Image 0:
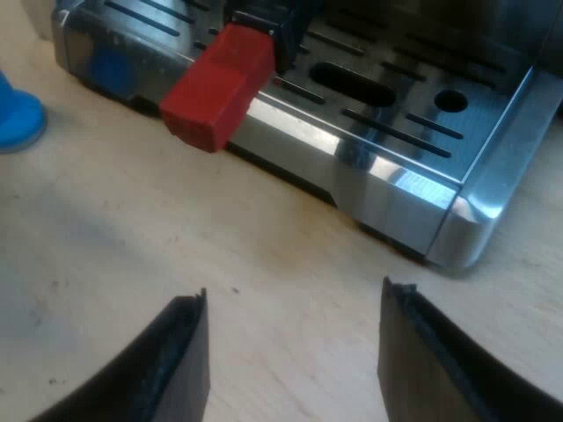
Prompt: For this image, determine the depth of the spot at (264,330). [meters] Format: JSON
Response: {"result_m": 0.298}

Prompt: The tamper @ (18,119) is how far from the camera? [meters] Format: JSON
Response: {"result_m": 0.364}

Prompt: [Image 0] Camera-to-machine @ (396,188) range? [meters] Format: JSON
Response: {"result_m": 0.290}

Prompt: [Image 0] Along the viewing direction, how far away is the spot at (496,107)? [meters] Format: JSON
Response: {"result_m": 0.308}

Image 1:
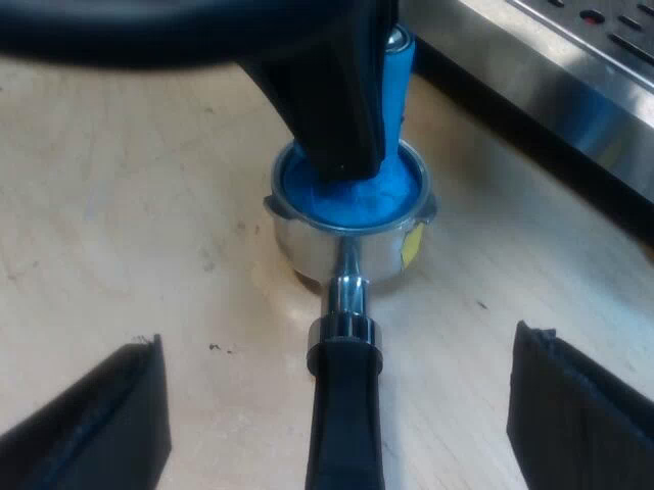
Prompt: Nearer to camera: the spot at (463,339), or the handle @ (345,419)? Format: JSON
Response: {"result": "handle @ (345,419)"}

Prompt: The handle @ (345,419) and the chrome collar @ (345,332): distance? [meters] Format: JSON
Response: {"result_m": 0.031}

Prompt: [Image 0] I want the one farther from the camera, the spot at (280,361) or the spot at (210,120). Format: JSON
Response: {"result": "spot at (280,361)"}

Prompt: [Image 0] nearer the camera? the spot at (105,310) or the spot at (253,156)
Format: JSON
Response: {"result": "spot at (105,310)"}

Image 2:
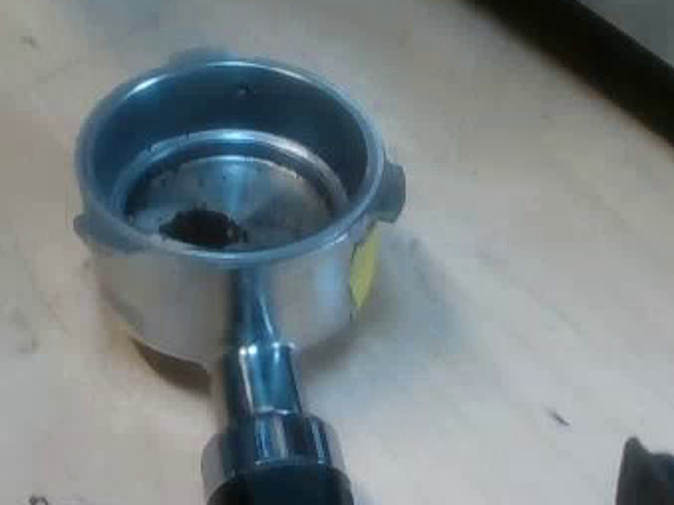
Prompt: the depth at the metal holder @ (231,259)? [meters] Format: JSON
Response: {"result_m": 0.216}

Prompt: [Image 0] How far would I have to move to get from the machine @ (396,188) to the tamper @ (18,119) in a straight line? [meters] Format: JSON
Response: {"result_m": 0.256}

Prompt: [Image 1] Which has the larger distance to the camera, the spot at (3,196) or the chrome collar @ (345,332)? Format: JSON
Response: {"result": "spot at (3,196)"}

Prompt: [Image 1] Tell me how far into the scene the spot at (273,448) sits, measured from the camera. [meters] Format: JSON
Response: {"result_m": 0.211}

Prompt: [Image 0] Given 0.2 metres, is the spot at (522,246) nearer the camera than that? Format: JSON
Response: {"result": false}

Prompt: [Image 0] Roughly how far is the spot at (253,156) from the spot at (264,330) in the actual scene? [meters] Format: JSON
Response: {"result_m": 0.127}

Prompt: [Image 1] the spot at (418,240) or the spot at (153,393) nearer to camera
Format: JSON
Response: {"result": "spot at (153,393)"}

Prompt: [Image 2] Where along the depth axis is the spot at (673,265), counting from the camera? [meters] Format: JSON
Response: {"result_m": 0.283}

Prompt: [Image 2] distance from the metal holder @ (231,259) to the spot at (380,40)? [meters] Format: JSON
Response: {"result_m": 0.124}

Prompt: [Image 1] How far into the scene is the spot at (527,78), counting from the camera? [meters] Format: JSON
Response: {"result_m": 0.275}

